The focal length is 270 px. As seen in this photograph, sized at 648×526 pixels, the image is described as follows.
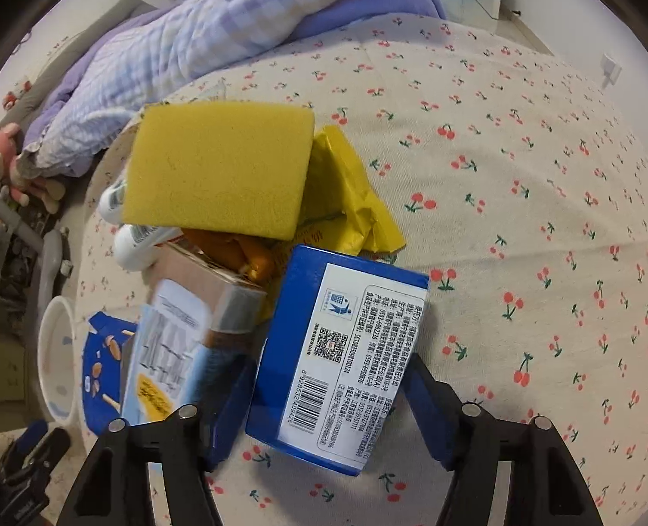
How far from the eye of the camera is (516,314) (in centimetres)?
11.1

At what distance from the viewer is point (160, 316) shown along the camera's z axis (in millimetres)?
102

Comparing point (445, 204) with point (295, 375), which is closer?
point (295, 375)

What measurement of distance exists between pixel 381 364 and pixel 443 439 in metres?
0.038

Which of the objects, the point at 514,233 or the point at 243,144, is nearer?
the point at 243,144

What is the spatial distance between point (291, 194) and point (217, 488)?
0.568 feet

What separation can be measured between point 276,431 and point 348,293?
0.220 ft

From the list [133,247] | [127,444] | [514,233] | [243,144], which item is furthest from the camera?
[133,247]

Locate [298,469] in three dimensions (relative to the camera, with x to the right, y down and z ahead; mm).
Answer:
(-14, 106, 107)

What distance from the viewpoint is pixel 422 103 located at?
6.71 inches

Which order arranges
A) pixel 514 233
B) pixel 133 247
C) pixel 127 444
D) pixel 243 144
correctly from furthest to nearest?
pixel 133 247, pixel 514 233, pixel 243 144, pixel 127 444

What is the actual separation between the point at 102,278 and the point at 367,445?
0.262m

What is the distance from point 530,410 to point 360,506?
0.341ft

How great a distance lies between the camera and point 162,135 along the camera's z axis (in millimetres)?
93

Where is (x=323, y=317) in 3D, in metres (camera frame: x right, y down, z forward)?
(0.000, 0.021, 0.100)

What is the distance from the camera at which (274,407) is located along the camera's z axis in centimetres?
9.8

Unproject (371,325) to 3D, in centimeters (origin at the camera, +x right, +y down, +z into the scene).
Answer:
(1.8, 2.3, 9.6)

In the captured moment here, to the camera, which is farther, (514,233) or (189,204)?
(514,233)

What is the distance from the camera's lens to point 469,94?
0.554ft

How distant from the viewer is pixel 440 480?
0.293ft

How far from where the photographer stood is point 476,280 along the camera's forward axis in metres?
0.122

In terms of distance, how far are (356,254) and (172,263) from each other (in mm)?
85

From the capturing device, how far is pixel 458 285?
12.3 centimetres
